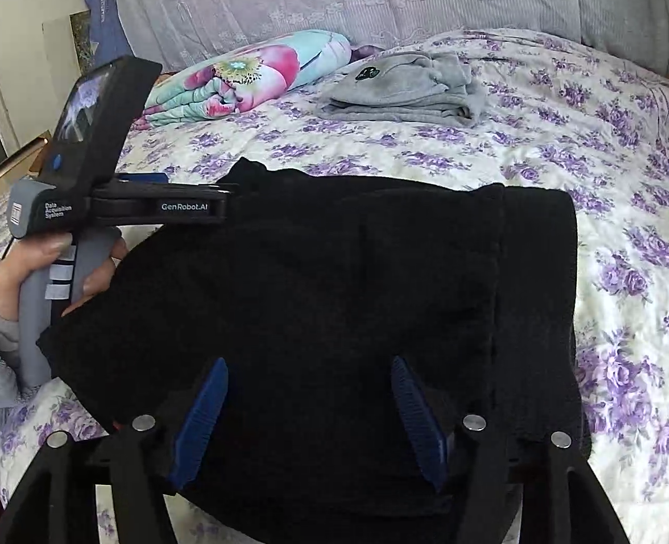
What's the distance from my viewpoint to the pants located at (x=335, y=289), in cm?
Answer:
14.7
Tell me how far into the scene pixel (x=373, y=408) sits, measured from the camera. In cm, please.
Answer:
11.2
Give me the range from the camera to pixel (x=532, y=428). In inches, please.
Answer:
3.5
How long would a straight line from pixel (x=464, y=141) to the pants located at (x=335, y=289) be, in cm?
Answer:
28.1
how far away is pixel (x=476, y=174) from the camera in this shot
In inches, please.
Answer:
10.3
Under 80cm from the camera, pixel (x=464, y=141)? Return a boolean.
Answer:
true
